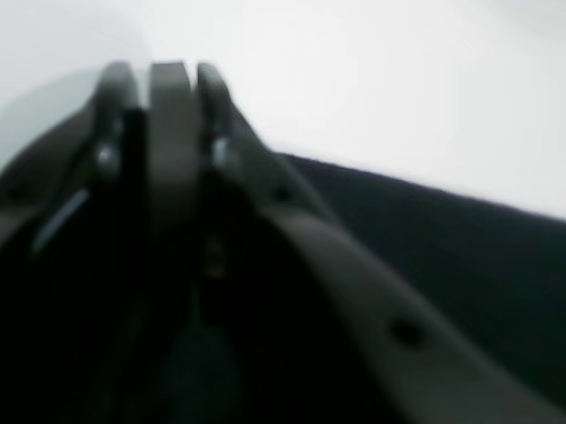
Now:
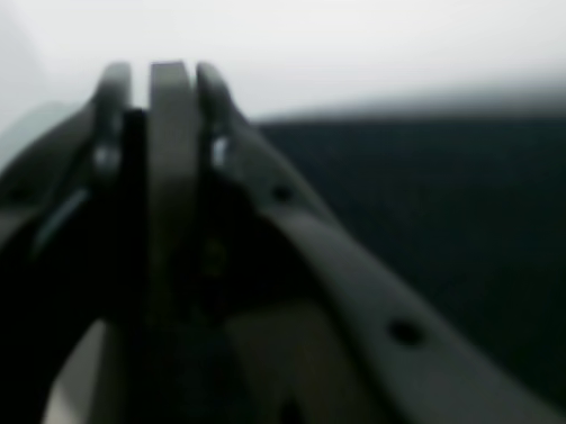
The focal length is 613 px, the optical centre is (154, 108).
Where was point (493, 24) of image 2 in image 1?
hidden
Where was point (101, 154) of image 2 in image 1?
on the gripper
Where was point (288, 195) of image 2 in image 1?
on the gripper
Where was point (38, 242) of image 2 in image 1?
on the gripper
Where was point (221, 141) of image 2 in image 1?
on the gripper
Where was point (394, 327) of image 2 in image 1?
on the gripper
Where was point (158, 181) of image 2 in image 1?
on the gripper
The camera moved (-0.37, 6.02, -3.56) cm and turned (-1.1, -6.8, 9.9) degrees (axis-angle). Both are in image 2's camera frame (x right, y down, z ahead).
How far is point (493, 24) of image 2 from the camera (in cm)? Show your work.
In image 1: hidden, so can't triangulate
Depth ≈ 16.2 cm
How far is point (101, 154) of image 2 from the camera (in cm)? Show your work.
In image 1: it moves with the camera, so can't triangulate
Depth ≈ 9.6 cm
